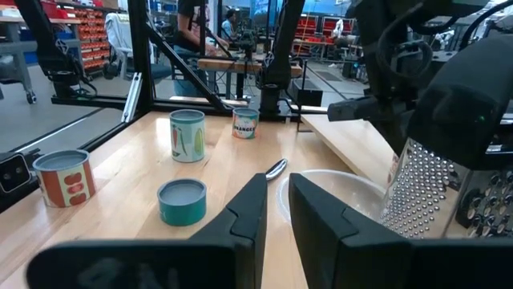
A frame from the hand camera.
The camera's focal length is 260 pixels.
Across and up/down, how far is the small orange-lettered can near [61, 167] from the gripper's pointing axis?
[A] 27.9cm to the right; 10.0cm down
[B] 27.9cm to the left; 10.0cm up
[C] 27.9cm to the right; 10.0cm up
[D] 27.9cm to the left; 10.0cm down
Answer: D
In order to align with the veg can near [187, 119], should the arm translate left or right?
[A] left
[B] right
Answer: A
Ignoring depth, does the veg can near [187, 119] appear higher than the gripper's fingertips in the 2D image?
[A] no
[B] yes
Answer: B
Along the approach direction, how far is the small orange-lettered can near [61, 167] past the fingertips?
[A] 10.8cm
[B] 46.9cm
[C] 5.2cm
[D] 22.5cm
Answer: D
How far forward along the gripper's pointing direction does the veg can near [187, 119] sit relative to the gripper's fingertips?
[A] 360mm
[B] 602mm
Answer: A
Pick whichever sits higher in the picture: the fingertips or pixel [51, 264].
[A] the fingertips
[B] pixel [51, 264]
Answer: A
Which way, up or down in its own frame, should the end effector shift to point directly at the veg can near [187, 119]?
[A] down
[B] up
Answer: A
